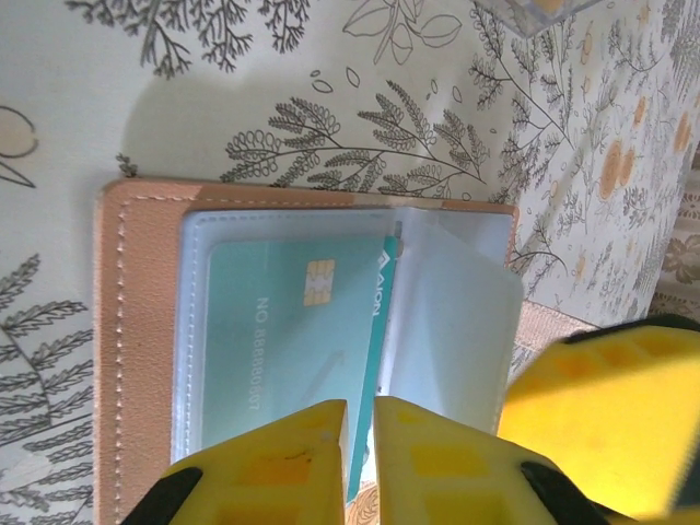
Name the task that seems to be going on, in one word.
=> Grasping
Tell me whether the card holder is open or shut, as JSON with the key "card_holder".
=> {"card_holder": "open"}
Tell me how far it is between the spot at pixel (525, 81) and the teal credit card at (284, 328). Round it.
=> 5 in.
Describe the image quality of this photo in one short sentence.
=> The photo is somewhat soft and grainy, with the yellow parts at the edge blurred.
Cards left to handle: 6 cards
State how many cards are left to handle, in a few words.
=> 6 cards left
